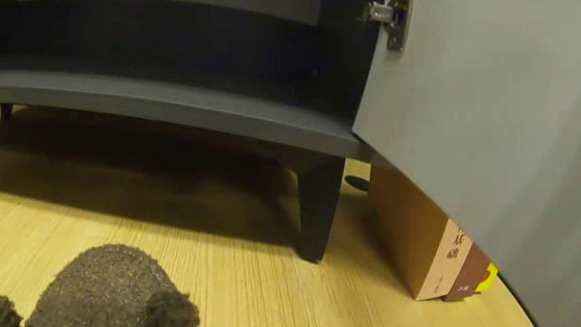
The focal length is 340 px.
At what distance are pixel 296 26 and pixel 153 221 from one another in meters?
0.36

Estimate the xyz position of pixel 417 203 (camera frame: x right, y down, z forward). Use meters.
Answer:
(0.115, 0.035, 0.277)

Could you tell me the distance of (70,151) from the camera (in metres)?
0.31

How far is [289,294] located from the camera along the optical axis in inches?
8.50

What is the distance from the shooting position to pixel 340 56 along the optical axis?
1.155 feet

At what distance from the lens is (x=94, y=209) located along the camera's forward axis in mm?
231

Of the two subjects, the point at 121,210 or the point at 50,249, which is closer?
the point at 50,249

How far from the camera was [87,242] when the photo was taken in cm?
19.2

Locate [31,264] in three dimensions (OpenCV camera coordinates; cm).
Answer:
(-16.0, 7.1, 15.1)

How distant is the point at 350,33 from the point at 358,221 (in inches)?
8.99

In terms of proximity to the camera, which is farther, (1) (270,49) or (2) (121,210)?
(1) (270,49)

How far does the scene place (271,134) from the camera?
22.3cm

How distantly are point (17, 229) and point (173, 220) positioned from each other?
12.8cm

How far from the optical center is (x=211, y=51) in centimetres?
43.1

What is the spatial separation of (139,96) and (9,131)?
280 mm

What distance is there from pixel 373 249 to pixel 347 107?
0.16m

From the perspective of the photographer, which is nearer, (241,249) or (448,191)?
(448,191)

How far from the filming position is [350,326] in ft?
0.66

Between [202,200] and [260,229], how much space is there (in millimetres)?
65

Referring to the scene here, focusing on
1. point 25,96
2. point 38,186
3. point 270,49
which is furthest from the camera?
point 270,49

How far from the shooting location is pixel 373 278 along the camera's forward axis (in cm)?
26.6

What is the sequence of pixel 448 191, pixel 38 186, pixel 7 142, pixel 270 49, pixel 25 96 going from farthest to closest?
pixel 270 49 > pixel 7 142 > pixel 38 186 > pixel 25 96 > pixel 448 191

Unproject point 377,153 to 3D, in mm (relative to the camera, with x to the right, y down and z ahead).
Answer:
(64, -9, 236)
